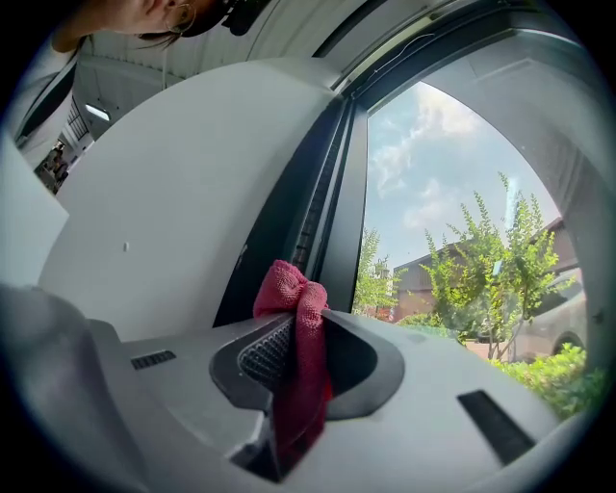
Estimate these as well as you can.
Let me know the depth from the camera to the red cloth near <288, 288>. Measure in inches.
4.0 in

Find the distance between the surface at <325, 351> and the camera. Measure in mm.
86 mm

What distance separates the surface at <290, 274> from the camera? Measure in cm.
10.6 cm

